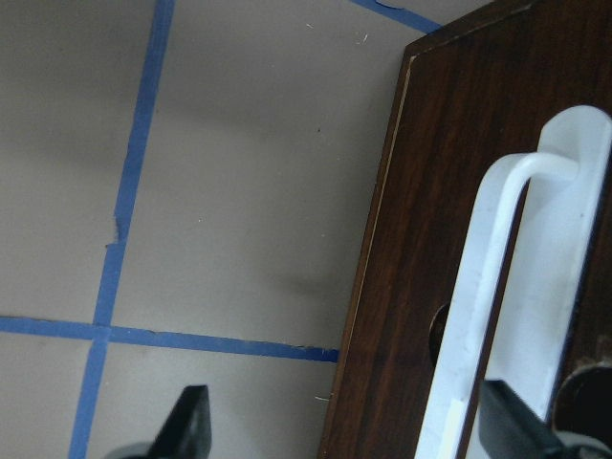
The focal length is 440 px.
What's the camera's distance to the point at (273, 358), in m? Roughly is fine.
0.30
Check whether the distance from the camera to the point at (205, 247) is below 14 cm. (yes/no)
no
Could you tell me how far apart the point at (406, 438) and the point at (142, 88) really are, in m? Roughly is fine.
0.24
